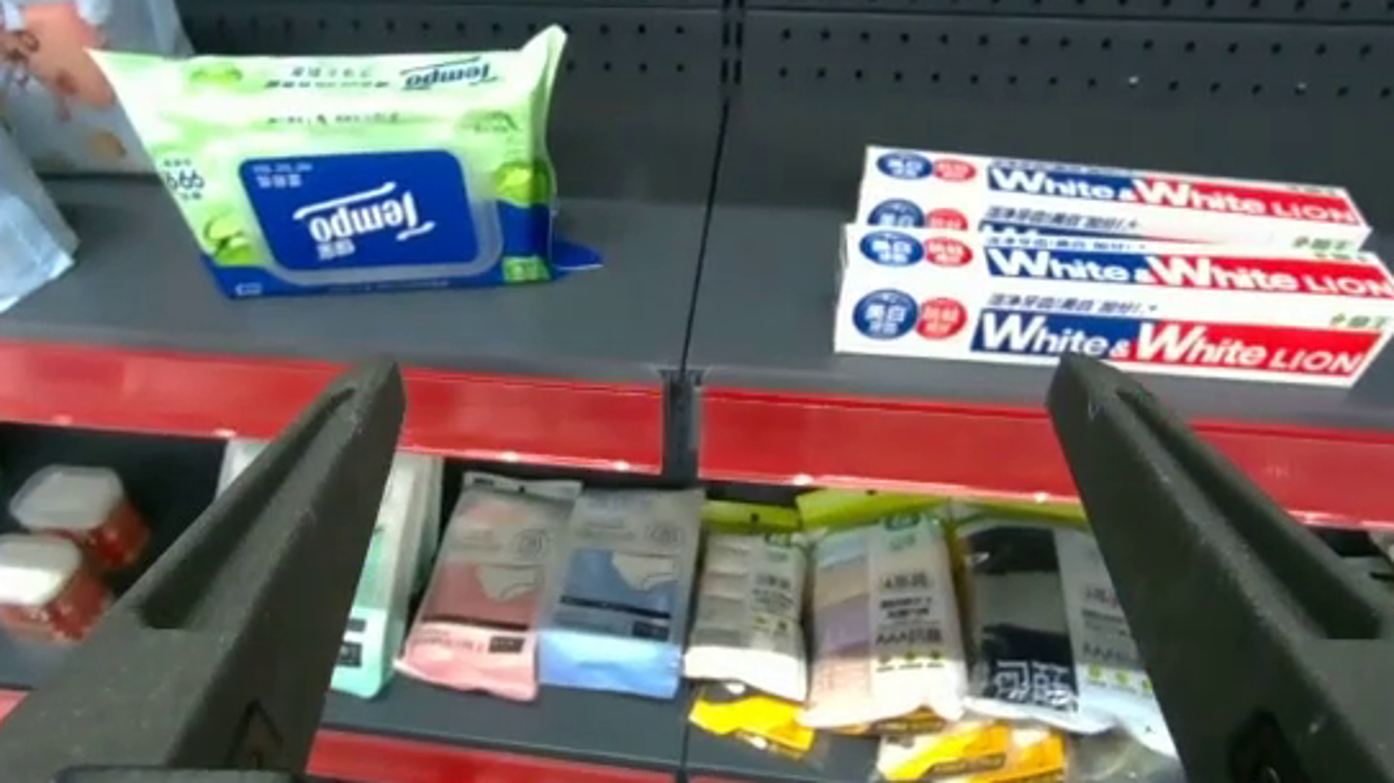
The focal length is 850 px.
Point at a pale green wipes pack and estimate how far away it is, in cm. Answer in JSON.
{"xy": [340, 170], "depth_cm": 35.5}
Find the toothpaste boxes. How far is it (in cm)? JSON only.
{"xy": [1115, 260], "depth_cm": 33.1}
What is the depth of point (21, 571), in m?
0.72
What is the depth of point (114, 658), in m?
0.08
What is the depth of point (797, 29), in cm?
53.0
